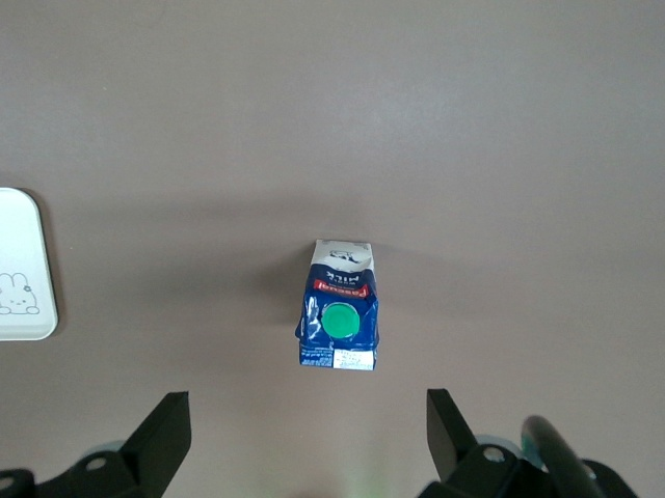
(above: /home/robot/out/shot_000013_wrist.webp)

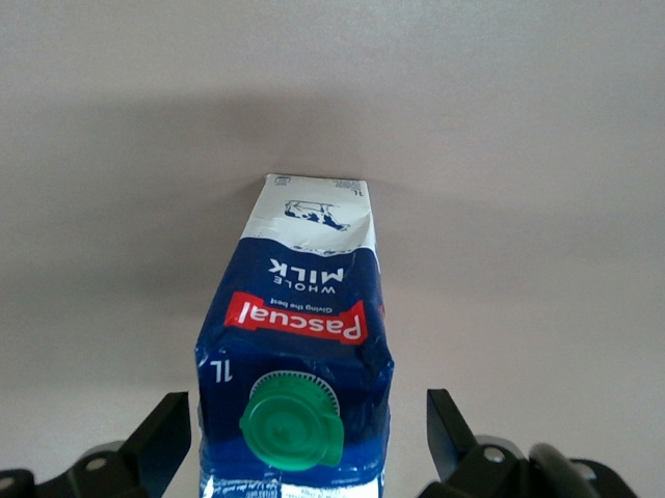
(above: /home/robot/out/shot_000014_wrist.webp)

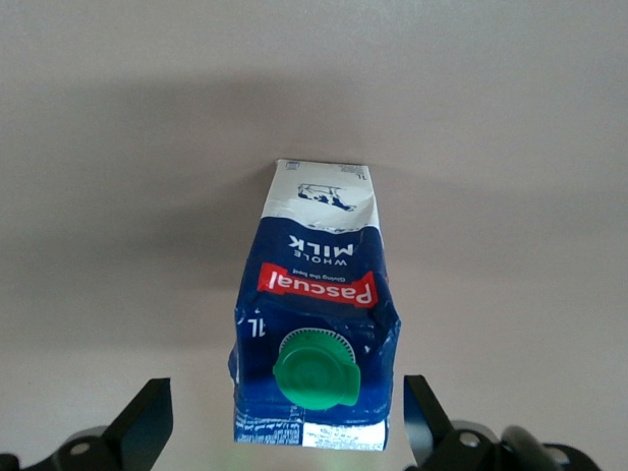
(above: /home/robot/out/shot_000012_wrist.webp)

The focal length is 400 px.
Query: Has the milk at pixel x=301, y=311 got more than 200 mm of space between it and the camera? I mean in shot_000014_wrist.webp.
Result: No
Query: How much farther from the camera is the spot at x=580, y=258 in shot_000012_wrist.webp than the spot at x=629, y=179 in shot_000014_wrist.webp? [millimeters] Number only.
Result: 55
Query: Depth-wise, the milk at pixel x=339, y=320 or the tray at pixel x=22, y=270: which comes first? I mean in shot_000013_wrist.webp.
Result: milk
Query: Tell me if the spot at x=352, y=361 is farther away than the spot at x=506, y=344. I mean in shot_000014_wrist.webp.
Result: No
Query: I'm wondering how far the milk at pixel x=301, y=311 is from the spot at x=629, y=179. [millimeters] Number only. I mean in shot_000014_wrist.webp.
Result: 297
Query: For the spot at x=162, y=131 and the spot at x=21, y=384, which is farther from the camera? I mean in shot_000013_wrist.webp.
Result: spot at x=21, y=384
